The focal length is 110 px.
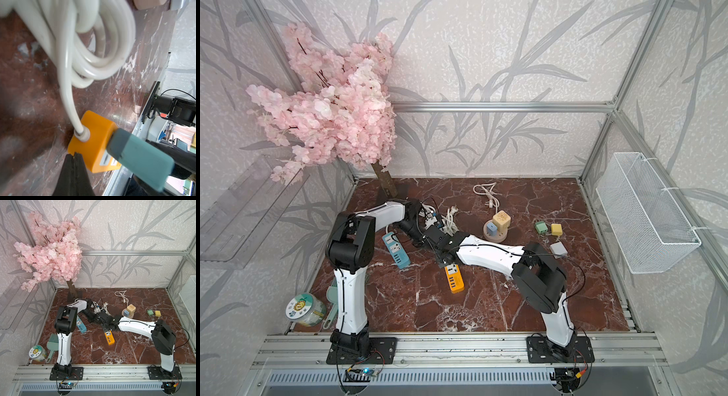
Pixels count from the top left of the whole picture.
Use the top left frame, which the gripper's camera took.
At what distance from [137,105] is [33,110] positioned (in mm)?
332

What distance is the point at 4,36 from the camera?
1.84 inches

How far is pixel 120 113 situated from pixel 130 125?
125 millimetres

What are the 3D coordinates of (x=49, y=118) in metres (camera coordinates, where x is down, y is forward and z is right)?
(0.016, 0.085, -0.041)

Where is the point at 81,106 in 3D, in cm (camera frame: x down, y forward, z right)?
(0.9, 11.9, -1.9)

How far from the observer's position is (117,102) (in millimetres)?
213

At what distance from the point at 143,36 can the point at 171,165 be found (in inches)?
8.54

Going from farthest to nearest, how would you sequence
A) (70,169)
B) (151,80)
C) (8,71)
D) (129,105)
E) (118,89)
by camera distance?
(151,80)
(129,105)
(118,89)
(70,169)
(8,71)

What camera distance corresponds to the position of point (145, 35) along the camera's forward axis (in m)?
0.249

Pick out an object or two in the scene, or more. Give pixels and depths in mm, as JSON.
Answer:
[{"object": "orange strip", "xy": [94, 134], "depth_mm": 107}]

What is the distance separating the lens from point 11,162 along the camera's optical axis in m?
0.065

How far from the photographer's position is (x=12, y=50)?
51 millimetres

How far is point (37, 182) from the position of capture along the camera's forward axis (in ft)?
0.296

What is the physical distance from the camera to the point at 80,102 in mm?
116

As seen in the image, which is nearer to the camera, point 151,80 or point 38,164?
point 38,164

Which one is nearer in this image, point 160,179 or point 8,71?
point 8,71

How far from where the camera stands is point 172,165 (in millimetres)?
94

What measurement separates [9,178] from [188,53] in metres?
0.823
